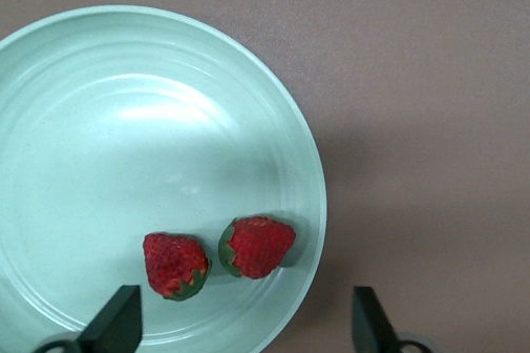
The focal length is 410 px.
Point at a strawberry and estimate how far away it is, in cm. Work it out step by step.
Location: (254, 243)
Edges: (233, 274), (271, 218)
Apparent span = √((271 − 233)² + (274 − 218)²) = 68 px
Physical span ≈ 3.3 cm
Distance from the camera = focal length × physical span / apparent span = 410 × 3.3 / 68 = 19.9 cm
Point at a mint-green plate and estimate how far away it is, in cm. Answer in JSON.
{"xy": [109, 125], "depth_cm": 21.1}
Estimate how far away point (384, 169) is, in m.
0.229
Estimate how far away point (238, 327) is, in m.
0.216
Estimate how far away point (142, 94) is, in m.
0.210
